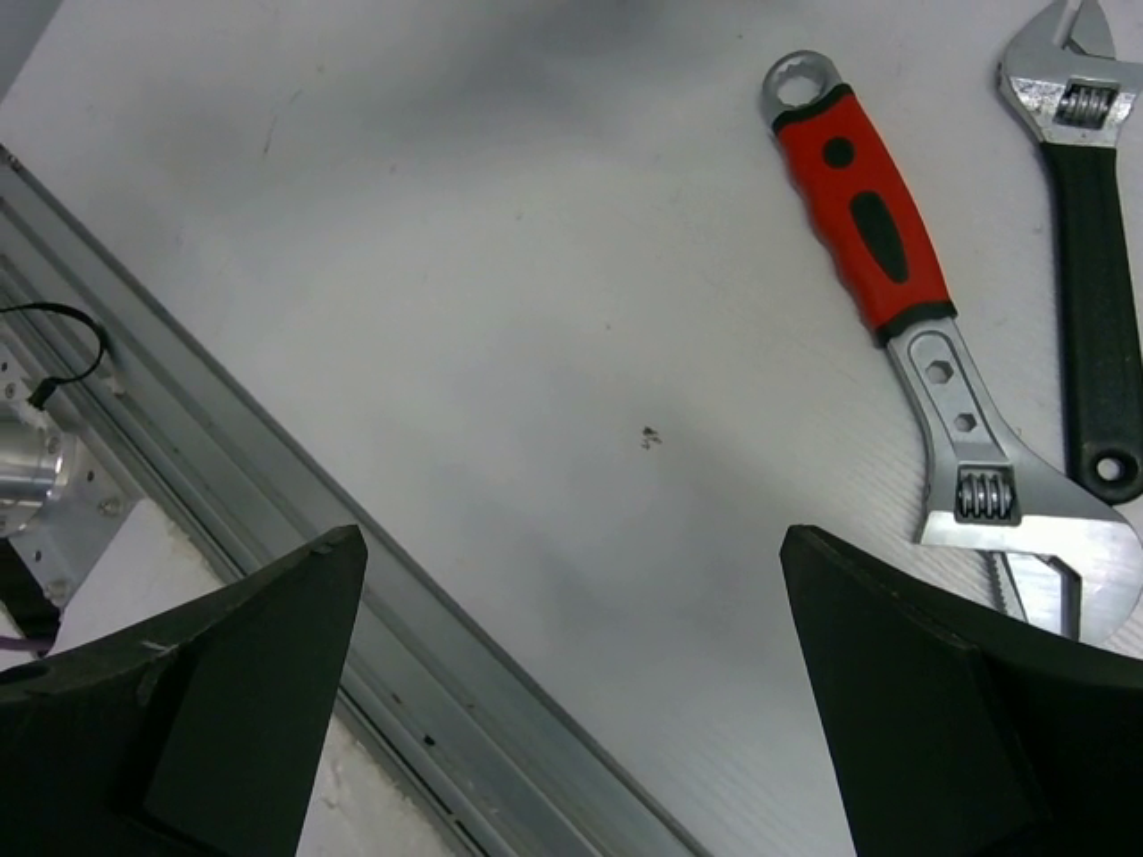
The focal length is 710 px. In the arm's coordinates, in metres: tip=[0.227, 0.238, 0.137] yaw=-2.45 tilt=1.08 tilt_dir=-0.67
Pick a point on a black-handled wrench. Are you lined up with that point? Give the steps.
Black-handled wrench: pixel (1065, 84)
Spot straight below the gripper: (710, 556)
Offset right in the picture ~ 0.145 m
Offset up in the picture ~ 0.171 m
Picture right, in the arm's axes = (cos(yaw), sin(yaw)) = (cos(-2.45), sin(-2.45)) = (-0.770, -0.638)
Picture up, in the arm's axes = (-sin(yaw), cos(yaw)) = (0.638, -0.770)
Move = offset right * picture right + offset up * picture up = 0.145 * (-0.770, -0.638) + 0.171 * (0.638, -0.770) = (-0.003, -0.224) m
Goal = tip + move = (0.227, 0.238) + (-0.003, -0.224) = (0.224, 0.014) m
Distance to move = sqrt((-0.003)**2 + (-0.224)**2) = 0.224 m
Lined up (within 0.02 m)? 0.224 >= 0.02, so no
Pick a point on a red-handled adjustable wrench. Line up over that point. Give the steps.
Red-handled adjustable wrench: pixel (1065, 554)
Spot straight below the gripper: (710, 556)
Offset right in the picture ~ 0.123 m
Offset up in the picture ~ -0.002 m
Picture right, in the arm's axes = (cos(yaw), sin(yaw)) = (cos(-2.45), sin(-2.45)) = (-0.770, -0.638)
Picture up, in the arm's axes = (-sin(yaw), cos(yaw)) = (0.638, -0.770)
Move = offset right * picture right + offset up * picture up = 0.123 * (-0.770, -0.638) + (-0.002) * (0.638, -0.770) = (-0.096, -0.077) m
Goal = tip + move = (0.227, 0.238) + (-0.096, -0.077) = (0.131, 0.161) m
Distance to move = sqrt((-0.096)**2 + (-0.077)**2) = 0.123 m
Already lined up (within 0.02 m)? 0.123 >= 0.02, so no
